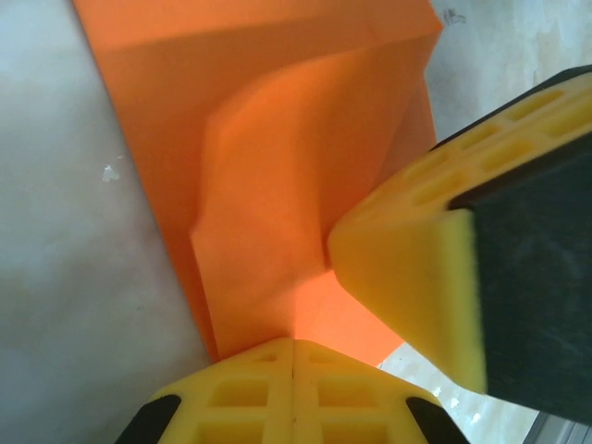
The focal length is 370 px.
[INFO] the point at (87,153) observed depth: 6.6 centimeters.
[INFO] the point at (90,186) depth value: 6.6 centimeters.
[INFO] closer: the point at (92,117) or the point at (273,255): The point at (92,117).
